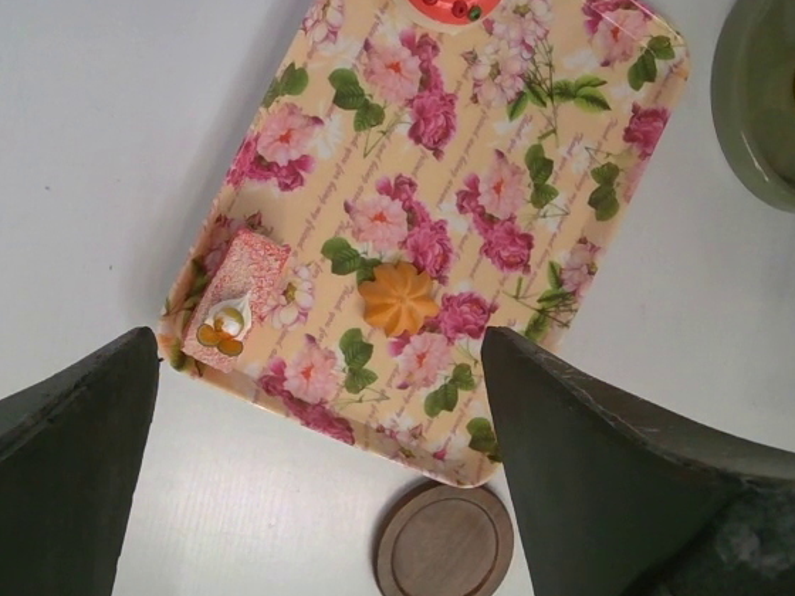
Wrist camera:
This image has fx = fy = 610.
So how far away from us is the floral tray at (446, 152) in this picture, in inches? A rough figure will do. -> Roughly 13 inches
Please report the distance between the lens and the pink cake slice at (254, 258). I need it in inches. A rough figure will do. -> Roughly 11 inches
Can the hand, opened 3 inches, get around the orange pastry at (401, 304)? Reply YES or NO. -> YES
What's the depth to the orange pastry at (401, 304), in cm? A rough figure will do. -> Roughly 33 centimetres
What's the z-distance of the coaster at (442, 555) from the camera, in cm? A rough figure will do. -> Roughly 36 centimetres
